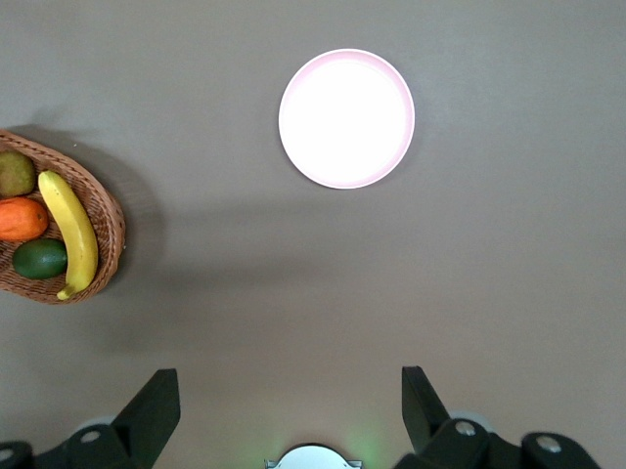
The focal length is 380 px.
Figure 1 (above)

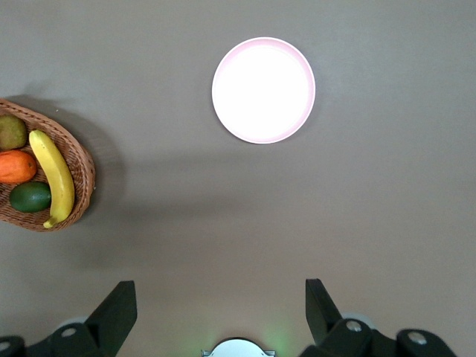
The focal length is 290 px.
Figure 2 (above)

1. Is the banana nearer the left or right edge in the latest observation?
left
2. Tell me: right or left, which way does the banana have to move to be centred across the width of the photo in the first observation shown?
right
